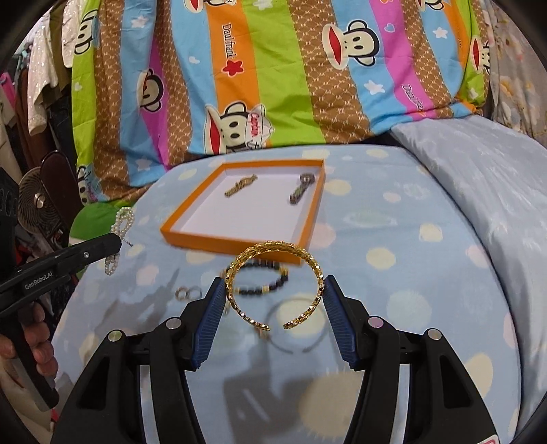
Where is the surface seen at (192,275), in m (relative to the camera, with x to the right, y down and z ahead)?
(-0.103, 0.057, 0.247)

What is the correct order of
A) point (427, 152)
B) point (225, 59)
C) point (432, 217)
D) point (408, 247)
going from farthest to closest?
point (225, 59), point (427, 152), point (432, 217), point (408, 247)

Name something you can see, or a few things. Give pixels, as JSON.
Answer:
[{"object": "open gold filigree cuff bangle", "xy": [312, 262]}]

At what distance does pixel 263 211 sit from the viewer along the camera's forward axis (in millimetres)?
316

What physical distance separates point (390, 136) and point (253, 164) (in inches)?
14.48

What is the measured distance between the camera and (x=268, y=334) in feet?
0.582

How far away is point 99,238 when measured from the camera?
13.7cm

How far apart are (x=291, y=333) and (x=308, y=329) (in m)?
0.016

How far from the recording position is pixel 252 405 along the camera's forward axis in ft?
0.423

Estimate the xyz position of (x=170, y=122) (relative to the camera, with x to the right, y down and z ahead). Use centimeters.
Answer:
(-37.1, -38.5, 61.8)

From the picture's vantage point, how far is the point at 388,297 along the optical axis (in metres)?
0.178

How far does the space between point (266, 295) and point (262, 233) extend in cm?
9.5

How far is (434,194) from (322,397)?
1.073ft

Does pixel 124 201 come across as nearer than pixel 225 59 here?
No

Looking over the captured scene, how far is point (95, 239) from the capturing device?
0.134m

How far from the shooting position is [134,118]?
1.704 feet

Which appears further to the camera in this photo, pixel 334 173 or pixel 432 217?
pixel 334 173

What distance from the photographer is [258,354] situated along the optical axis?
16.4cm
